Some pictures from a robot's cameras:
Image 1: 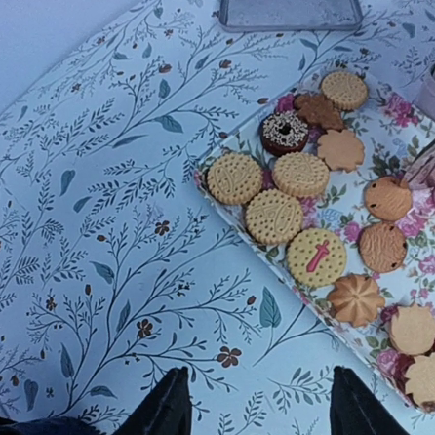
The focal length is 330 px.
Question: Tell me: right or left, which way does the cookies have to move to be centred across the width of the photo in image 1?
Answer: left

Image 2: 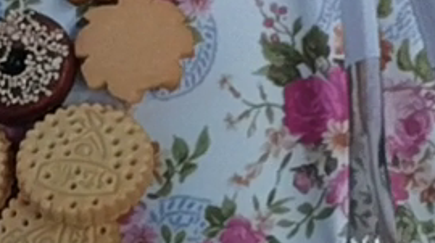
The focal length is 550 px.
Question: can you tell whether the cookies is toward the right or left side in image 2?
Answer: left

